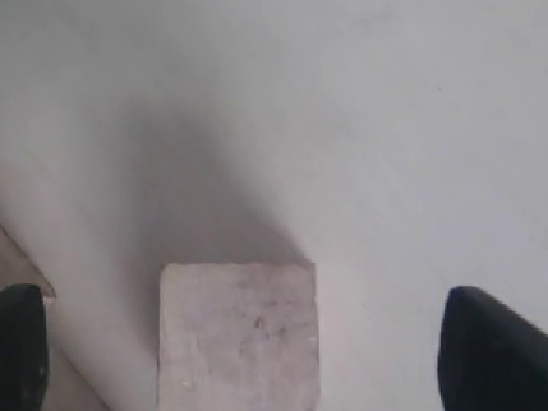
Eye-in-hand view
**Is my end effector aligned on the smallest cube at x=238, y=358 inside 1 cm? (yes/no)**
no

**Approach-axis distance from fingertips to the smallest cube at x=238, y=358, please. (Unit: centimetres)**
1.9 cm more.

